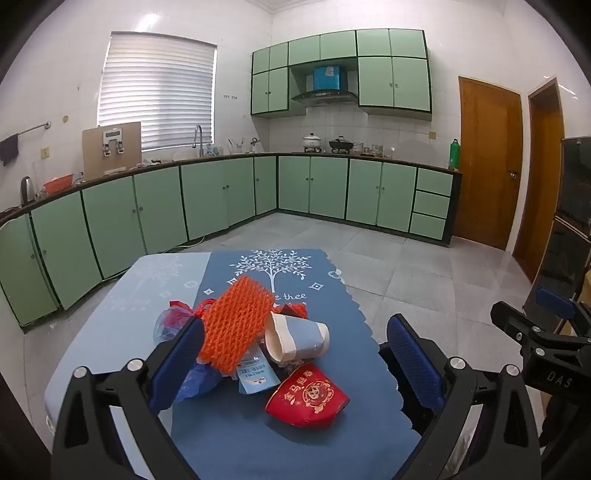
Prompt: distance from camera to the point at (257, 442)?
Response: Approximately 0.19 m

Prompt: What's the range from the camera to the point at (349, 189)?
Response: Approximately 2.31 m

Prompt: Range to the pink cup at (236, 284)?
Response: Not found

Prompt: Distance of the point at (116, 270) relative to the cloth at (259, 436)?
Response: Approximately 1.72 m

